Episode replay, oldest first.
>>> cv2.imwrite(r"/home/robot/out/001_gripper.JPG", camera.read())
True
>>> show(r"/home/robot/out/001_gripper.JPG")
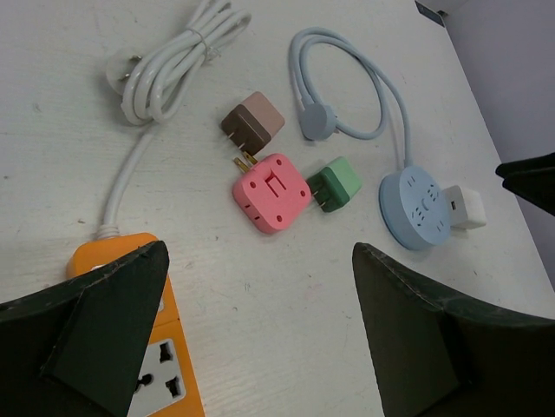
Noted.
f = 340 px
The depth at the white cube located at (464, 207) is forty-six centimetres.
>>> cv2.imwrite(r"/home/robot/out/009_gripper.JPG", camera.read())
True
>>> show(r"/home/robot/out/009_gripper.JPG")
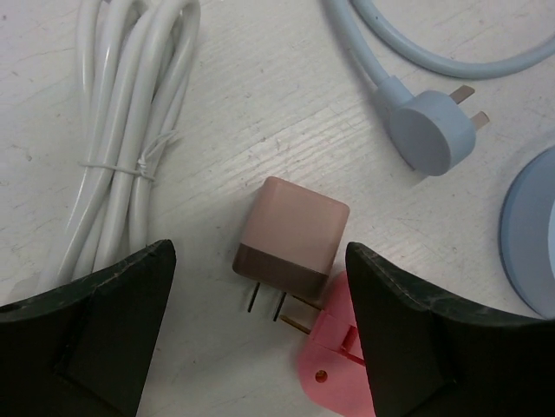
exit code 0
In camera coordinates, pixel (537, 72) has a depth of eighteen centimetres.
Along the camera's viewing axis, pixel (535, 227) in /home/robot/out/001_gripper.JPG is sixty-eight centimetres out.
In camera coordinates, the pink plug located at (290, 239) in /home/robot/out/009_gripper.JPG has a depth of fourteen centimetres.
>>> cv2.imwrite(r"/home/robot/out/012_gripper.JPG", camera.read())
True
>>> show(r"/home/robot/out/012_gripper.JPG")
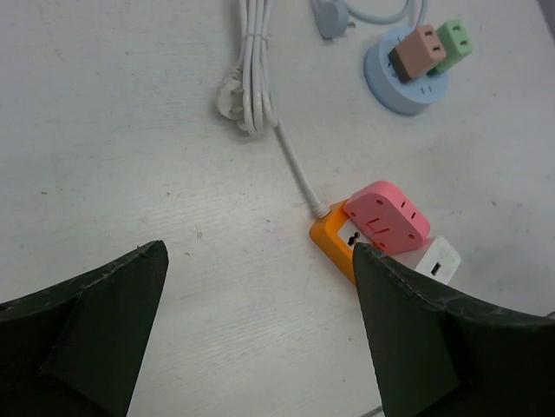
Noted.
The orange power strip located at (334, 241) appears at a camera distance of thirty-one centimetres.
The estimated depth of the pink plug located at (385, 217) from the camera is twenty-eight centimetres.
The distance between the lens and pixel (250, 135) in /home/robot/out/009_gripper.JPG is seventeen centimetres.
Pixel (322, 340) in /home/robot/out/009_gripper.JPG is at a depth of sixteen centimetres.
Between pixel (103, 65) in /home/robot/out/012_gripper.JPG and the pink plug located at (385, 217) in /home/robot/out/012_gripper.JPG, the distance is twenty-eight centimetres.
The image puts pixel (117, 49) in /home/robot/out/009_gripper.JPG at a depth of thirteen centimetres.
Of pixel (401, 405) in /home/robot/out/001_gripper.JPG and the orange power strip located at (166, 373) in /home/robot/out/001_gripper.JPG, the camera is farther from the orange power strip located at (166, 373) in /home/robot/out/001_gripper.JPG.
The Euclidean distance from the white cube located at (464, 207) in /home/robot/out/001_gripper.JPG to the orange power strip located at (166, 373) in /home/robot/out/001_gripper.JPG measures forty-three centimetres.
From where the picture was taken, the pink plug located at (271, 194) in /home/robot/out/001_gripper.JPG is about twenty-nine centimetres away.
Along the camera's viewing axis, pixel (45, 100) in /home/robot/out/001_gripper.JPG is twenty-three centimetres out.
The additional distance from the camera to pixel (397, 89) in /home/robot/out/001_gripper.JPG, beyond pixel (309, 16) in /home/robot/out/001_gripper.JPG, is eight centimetres.
